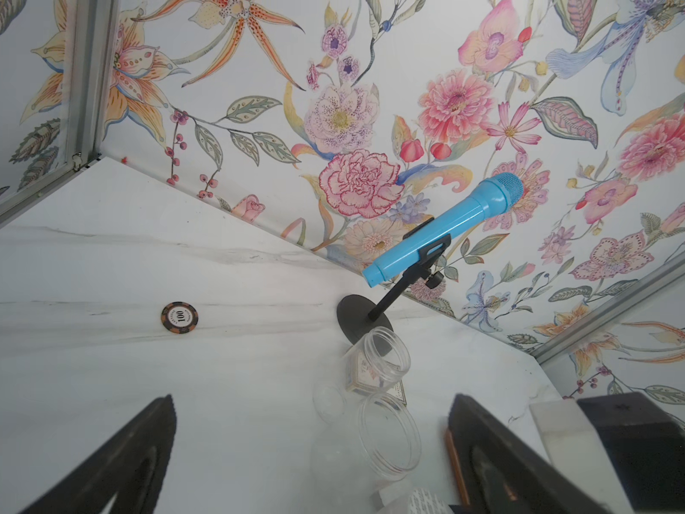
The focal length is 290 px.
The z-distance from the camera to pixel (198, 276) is 37 cm.
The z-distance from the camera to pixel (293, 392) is 34 cm.
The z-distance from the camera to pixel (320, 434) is 33 cm.
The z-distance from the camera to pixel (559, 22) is 45 cm.
